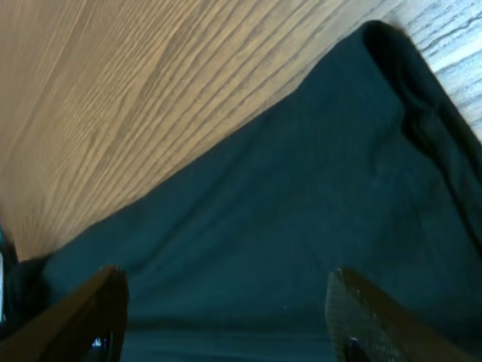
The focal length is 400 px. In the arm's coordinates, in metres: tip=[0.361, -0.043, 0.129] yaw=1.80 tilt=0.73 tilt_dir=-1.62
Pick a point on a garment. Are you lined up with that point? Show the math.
Garment: at (355, 184)
Spot straight below the gripper: (402, 164)
Gap right in the picture ≈ -0.024 m
Gap up in the picture ≈ -0.016 m
Picture right, in the arm's axes = (cos(yaw), sin(yaw)) = (cos(1.80), sin(1.80)) = (-0.227, 0.974)
Picture up, in the arm's axes = (-sin(yaw), cos(yaw)) = (-0.974, -0.227)
Move = gap right * picture right + gap up * picture up = -0.024 * (-0.227, 0.974) + (-0.016) * (-0.974, -0.227) = (0.021, -0.020) m
Goal = tip + move = (0.361, -0.043) + (0.021, -0.020) = (0.382, -0.063) m
Distance to move = sqrt(0.021^2 + (-0.020)^2) = 0.029 m
Lined up (within 0.02 m)? 0.029 >= 0.02, so no
